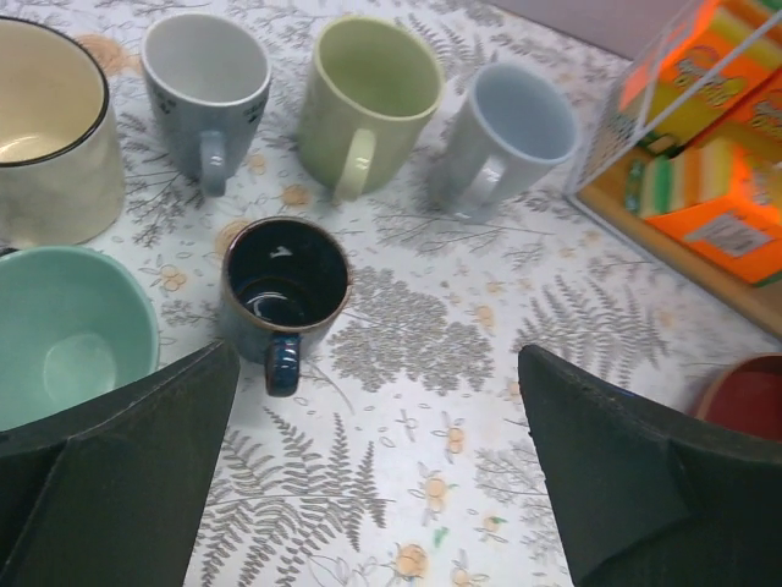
- In the camera's frame, with x right, y down, z forward, what is the (x, y, z) position of the handle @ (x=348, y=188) in mm?
= (-19, -65, 287)
